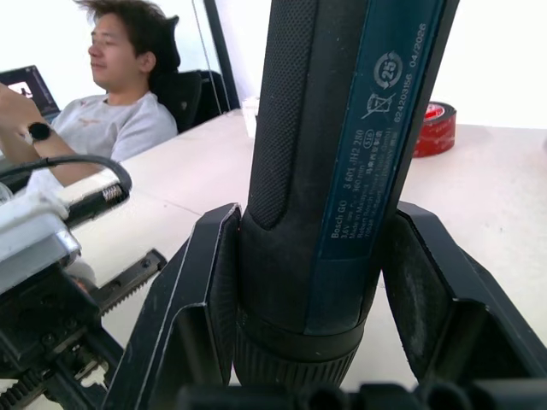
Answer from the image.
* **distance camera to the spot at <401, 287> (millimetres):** 74
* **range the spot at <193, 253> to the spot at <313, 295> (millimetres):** 28
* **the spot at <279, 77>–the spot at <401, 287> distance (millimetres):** 52
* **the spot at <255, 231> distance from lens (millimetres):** 76
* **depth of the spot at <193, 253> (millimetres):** 67
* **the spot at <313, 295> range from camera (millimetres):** 76
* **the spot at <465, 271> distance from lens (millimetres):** 62
